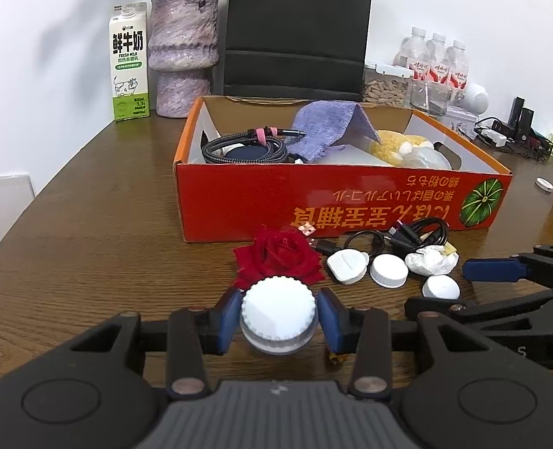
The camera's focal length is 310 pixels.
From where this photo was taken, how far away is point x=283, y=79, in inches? 20.5 in
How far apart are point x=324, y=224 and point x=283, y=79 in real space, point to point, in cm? 37.4 cm
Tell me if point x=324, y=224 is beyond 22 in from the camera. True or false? false
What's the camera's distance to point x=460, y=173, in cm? 24.2 cm
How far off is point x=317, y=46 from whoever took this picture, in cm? 49.0 cm
